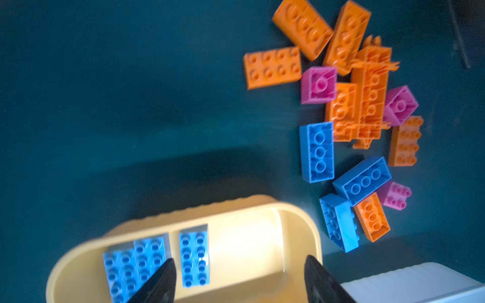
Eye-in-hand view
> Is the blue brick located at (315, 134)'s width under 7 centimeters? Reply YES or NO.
YES
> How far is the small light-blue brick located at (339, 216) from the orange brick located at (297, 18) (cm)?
21.9 centimeters
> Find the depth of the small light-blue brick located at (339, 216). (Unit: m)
0.209 meters
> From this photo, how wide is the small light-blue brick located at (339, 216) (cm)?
3.7 centimeters
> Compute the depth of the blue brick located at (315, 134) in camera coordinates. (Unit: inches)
7.8 inches
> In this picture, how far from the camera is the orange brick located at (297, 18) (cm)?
18.7 centimeters
